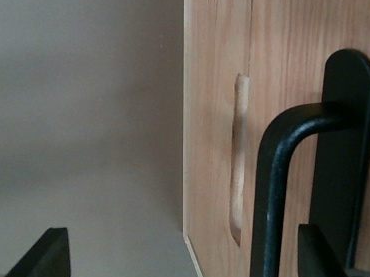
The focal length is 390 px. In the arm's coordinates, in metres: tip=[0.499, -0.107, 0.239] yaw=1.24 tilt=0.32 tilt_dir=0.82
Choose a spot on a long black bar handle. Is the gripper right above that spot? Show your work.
Long black bar handle: pixel (265, 224)
Going straight down, the gripper lands at: (126, 78)
Offset right in the picture ≈ 0.027 m
Offset up in the picture ≈ 0.004 m
Picture right, in the arm's axes = (cos(yaw), sin(yaw)) = (cos(1.24), sin(1.24)) = (0.325, 0.946)
Picture up, in the arm's axes = (-sin(yaw), cos(yaw)) = (-0.946, 0.325)
Move = offset right × picture right + offset up × picture up = 0.027 × (0.325, 0.946) + 0.004 × (-0.946, 0.325) = (0.005, 0.027) m
New position = tip + move = (0.499, -0.107) + (0.005, 0.027) = (0.504, -0.080) m
Length of the move = √(0.005² + 0.027²) = 0.027 m
Lined up (within 0.02 m)? 0.027 ≥ 0.02, so no
